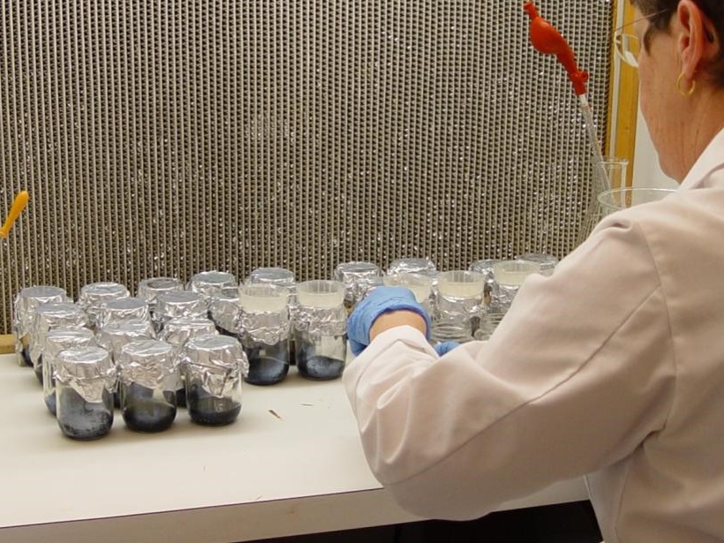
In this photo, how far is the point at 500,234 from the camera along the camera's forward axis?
2010 mm

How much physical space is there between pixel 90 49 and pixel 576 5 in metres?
0.86

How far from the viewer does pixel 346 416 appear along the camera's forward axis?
5.05 ft

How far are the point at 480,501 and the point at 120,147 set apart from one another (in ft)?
3.22

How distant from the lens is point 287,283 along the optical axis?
1726mm

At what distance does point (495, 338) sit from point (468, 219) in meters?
0.96

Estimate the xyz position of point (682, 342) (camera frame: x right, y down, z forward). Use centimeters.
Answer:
(27, 6, 94)

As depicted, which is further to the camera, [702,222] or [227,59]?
[227,59]

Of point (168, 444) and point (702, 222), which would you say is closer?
point (702, 222)

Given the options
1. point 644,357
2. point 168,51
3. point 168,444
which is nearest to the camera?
point 644,357

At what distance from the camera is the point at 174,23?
1768 mm

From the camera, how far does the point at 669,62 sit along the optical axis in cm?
117

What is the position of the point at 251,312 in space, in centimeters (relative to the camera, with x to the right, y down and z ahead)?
(-17, 6, 163)

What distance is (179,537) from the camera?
124 cm

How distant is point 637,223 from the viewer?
3.18 ft

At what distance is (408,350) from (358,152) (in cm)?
76

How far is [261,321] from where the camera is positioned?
5.34 feet

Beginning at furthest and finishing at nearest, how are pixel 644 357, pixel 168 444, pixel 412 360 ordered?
pixel 168 444, pixel 412 360, pixel 644 357

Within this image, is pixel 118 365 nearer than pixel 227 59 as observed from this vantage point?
Yes

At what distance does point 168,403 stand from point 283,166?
1.85 feet

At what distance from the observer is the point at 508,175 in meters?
1.98

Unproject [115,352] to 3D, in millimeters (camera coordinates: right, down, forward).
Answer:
(-349, 115, 1502)

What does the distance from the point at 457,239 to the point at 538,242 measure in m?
0.16
